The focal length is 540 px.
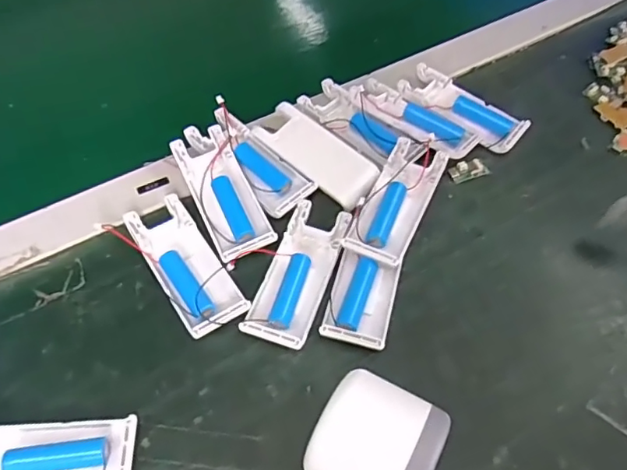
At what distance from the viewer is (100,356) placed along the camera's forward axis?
31.7cm

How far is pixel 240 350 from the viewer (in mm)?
321

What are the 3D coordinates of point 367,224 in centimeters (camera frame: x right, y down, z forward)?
(3.5, -0.7, 35.5)

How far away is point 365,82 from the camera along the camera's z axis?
0.446 m

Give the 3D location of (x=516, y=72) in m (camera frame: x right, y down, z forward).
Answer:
(0.180, -0.145, 0.480)

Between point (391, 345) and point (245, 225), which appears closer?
point (391, 345)

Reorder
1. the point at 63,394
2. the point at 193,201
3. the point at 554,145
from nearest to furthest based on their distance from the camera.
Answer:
the point at 63,394, the point at 193,201, the point at 554,145

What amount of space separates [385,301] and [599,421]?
13.7 cm

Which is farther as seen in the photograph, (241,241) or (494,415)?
(241,241)

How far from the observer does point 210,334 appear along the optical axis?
0.322m

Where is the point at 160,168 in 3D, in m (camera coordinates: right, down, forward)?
(-0.113, -0.049, 0.399)

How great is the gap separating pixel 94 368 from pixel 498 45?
1.445 feet

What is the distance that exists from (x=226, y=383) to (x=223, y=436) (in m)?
0.030

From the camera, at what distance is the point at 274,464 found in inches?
11.31

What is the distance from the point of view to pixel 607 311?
0.346 metres

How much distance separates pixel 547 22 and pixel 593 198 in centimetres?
22.2

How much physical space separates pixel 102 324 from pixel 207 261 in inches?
2.94

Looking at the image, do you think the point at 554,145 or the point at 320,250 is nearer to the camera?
the point at 320,250

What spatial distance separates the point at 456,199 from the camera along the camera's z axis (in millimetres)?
397

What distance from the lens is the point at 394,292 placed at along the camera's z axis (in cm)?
34.5

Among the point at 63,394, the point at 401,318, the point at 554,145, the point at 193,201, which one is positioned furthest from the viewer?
the point at 554,145

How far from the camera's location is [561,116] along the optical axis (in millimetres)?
448

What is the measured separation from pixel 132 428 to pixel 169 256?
0.348 feet
